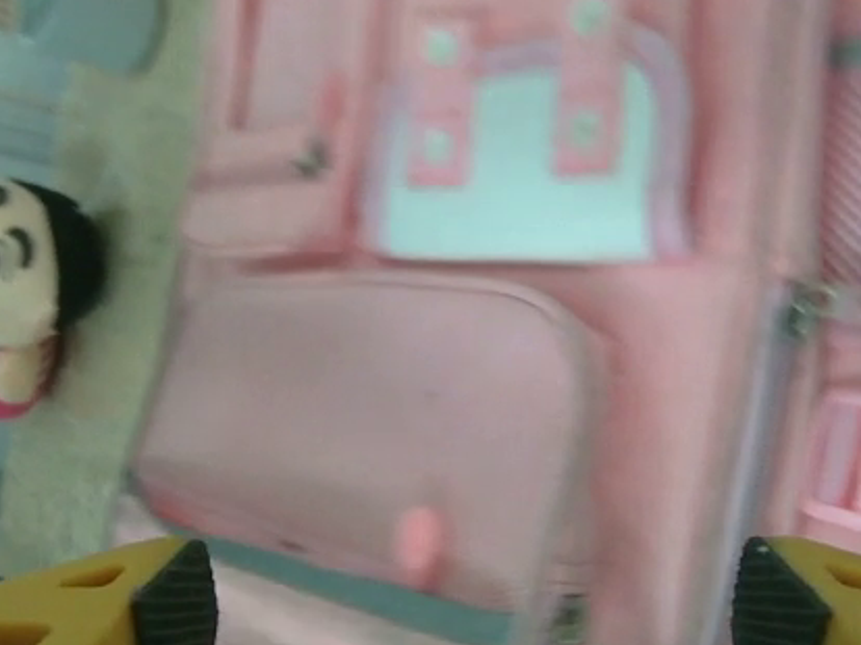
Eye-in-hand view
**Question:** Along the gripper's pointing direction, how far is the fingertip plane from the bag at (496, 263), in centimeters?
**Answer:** 15.8

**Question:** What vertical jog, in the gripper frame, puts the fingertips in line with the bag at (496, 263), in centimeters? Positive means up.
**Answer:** -3.6

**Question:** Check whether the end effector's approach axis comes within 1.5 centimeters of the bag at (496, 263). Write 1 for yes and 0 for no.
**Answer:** 0

